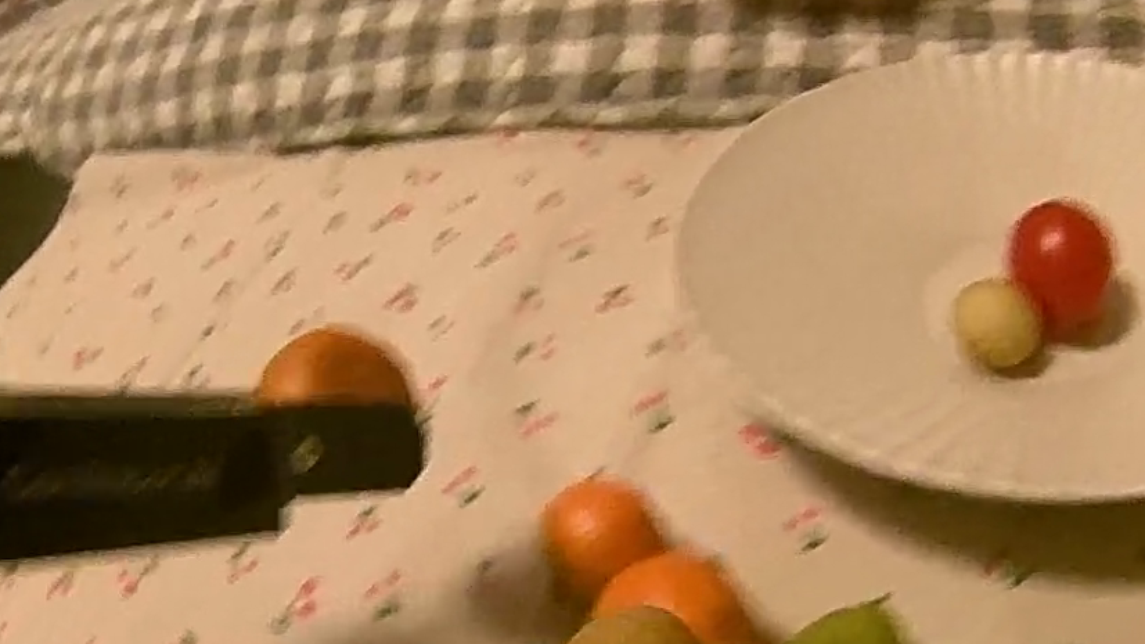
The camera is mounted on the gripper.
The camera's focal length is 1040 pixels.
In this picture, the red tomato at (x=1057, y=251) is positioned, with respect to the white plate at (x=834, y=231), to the right.
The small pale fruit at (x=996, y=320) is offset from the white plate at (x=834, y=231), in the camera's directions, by 0.039 m right, 0.032 m down and 0.044 m back.
